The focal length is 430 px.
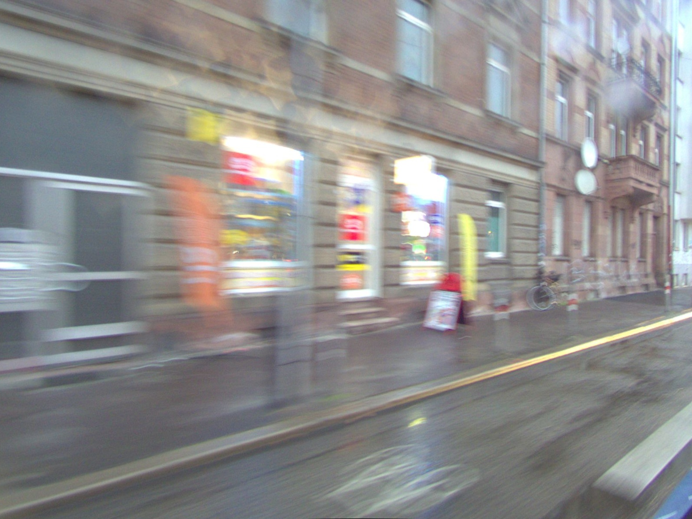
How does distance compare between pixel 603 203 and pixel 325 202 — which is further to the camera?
pixel 603 203

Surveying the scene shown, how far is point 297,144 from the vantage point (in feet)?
13.7

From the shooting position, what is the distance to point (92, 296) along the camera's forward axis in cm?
563

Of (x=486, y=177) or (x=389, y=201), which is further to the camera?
(x=486, y=177)

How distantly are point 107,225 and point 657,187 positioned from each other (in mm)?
18430

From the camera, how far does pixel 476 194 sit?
10184 millimetres

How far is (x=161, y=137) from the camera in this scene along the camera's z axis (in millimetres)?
5848

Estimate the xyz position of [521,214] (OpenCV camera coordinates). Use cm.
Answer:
(479, -117, 1149)

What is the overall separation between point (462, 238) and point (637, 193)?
11.6 m

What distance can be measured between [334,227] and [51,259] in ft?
13.5

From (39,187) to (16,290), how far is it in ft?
3.92

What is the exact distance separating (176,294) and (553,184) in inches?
438

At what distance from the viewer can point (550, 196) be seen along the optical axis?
12.6 meters

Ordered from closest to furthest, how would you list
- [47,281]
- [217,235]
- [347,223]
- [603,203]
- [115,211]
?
[47,281] → [115,211] → [217,235] → [347,223] → [603,203]

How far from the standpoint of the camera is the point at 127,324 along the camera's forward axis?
5.85m

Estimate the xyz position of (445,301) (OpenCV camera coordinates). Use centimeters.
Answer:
(194, 78, 828)

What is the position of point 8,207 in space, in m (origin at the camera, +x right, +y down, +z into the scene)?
(-3.86, -0.57, 5.07)

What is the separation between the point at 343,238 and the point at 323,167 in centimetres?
143

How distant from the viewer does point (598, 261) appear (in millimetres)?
14920

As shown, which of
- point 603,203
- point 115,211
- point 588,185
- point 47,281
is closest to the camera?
point 47,281

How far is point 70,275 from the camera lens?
216 inches

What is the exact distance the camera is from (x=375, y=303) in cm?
863

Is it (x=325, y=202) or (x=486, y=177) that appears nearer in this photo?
(x=325, y=202)
